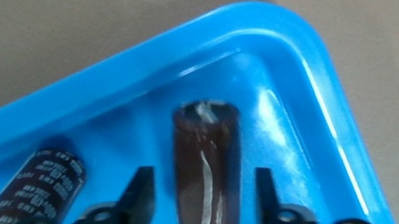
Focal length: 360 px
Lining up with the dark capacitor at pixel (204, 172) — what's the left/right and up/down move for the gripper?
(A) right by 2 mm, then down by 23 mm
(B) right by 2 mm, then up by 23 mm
(B)
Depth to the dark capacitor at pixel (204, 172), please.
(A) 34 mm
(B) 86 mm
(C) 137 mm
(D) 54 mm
(C)
